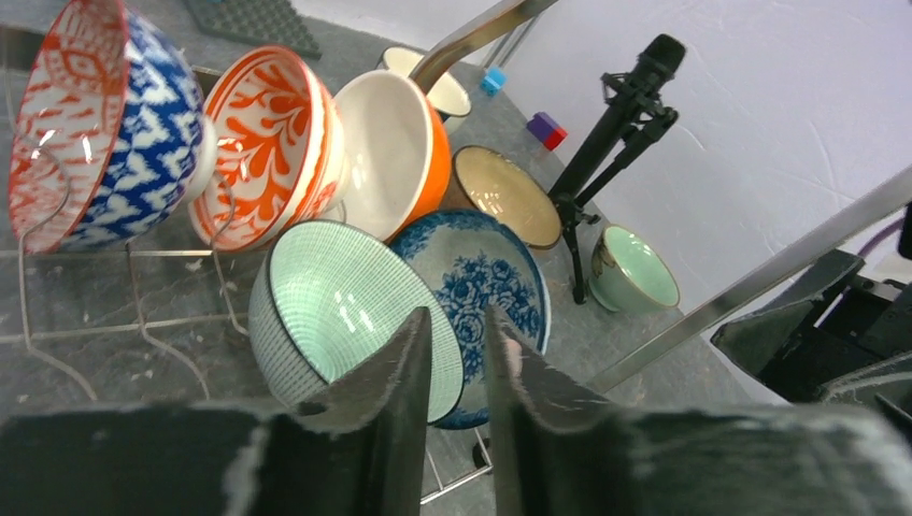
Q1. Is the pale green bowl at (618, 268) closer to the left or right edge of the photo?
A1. right

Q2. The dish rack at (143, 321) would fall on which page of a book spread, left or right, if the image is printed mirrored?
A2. right

